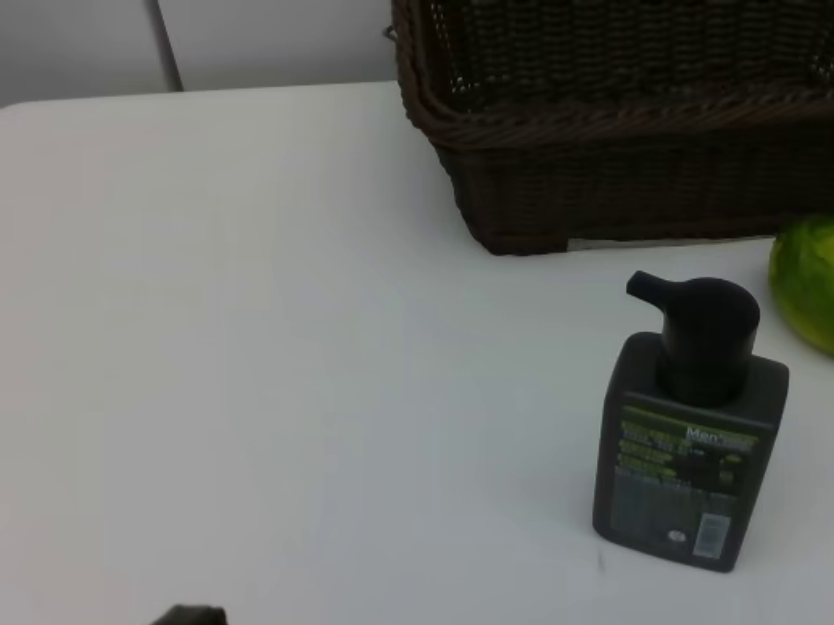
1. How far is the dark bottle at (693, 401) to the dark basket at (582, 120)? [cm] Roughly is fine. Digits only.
17
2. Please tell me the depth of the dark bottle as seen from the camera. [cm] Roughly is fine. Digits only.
35
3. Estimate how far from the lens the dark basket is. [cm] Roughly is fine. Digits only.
46
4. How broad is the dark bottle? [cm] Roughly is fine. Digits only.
6
